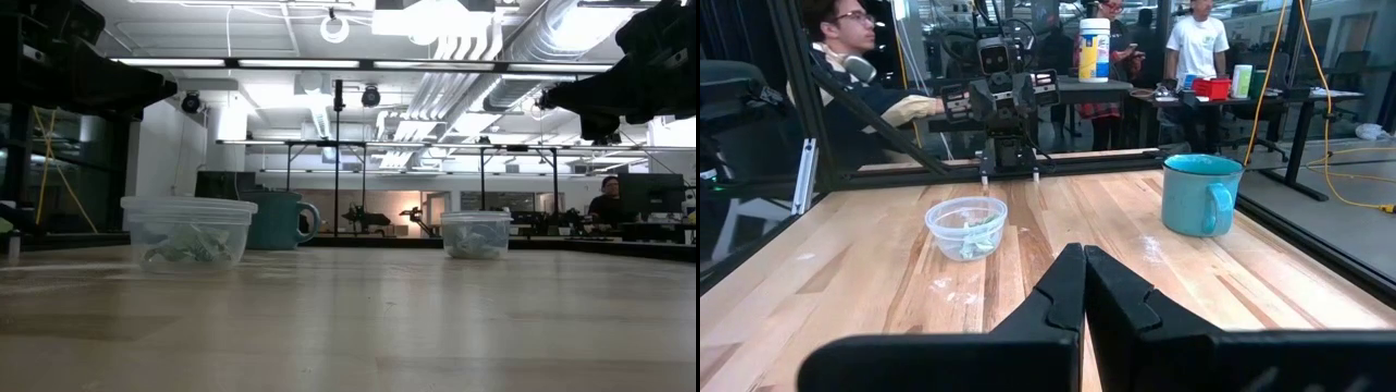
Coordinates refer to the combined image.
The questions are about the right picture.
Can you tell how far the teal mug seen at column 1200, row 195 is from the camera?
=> approx. 18.4 inches
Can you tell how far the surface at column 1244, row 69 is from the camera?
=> approx. 98.5 inches
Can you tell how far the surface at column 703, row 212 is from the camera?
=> approx. 26.8 inches
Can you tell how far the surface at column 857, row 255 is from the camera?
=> approx. 18.5 inches
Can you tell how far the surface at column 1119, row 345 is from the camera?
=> approx. 2.7 inches
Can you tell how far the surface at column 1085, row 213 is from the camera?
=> approx. 22.8 inches
